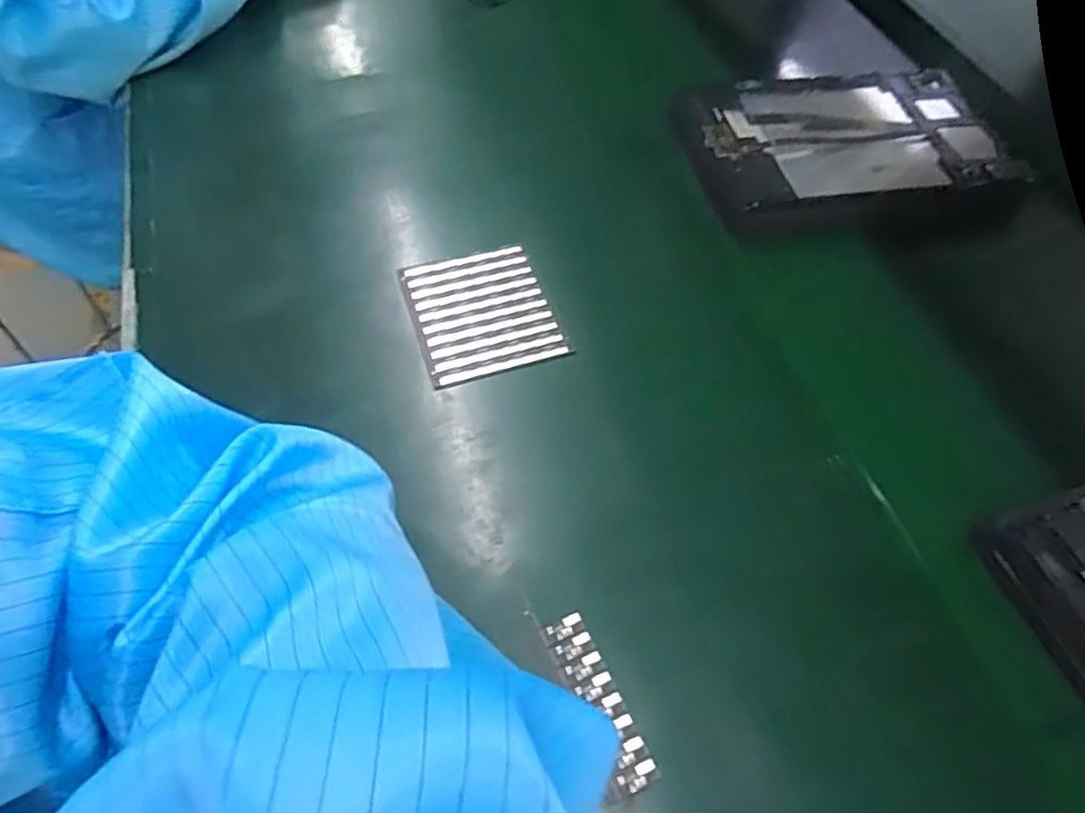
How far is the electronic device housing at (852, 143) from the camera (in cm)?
54.3
